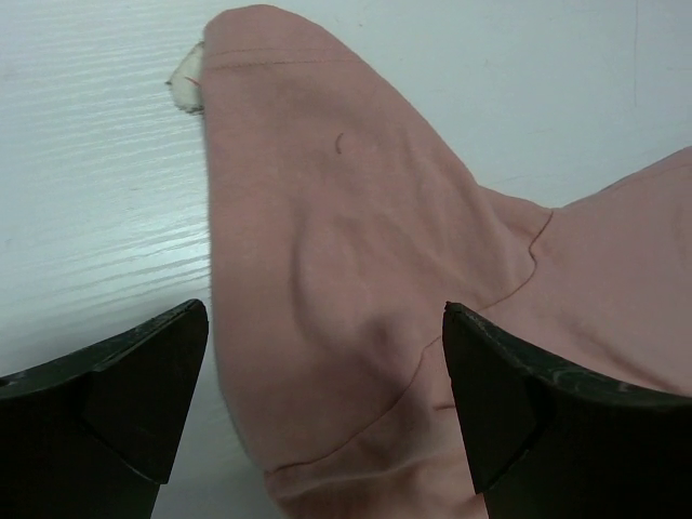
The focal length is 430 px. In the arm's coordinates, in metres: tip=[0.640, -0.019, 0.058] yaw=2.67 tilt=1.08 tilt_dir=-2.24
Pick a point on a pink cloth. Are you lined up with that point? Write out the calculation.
Pink cloth: pixel (351, 224)
Where the gripper would land, going straight down: (297, 314)
Error right in the picture: about 0.023 m
Error up in the picture: about 0.041 m
Picture right, in the arm's axes = (cos(yaw), sin(yaw)) = (cos(2.67), sin(2.67)) = (-0.891, 0.454)
Picture up, in the arm's axes = (-sin(yaw), cos(yaw)) = (-0.454, -0.891)
Move = error right * picture right + error up * picture up = 0.023 * (-0.891, 0.454) + 0.041 * (-0.454, -0.891) = (-0.039, -0.026) m
Goal = tip + move = (0.640, -0.019) + (-0.039, -0.026) = (0.601, -0.045) m
Distance to move = sqrt((-0.039)^2 + (-0.026)^2) = 0.047 m
Lined up (within 0.02 m)? 0.047 >= 0.02, so no
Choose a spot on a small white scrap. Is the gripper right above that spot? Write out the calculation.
Small white scrap: pixel (184, 83)
Where the gripper would land, going straight down: (297, 314)
Error right in the picture: about -0.051 m
Error up in the picture: about 0.095 m
Picture right, in the arm's axes = (cos(yaw), sin(yaw)) = (cos(2.67), sin(2.67)) = (-0.891, 0.454)
Picture up, in the arm's axes = (-sin(yaw), cos(yaw)) = (-0.454, -0.891)
Move = error right * picture right + error up * picture up = -0.051 * (-0.891, 0.454) + 0.095 * (-0.454, -0.891) = (0.002, -0.108) m
Goal = tip + move = (0.640, -0.019) + (0.002, -0.108) = (0.642, -0.127) m
Distance to move = sqrt(0.002^2 + (-0.108)^2) = 0.108 m
Lined up (within 0.02 m)? 0.108 >= 0.02, so no
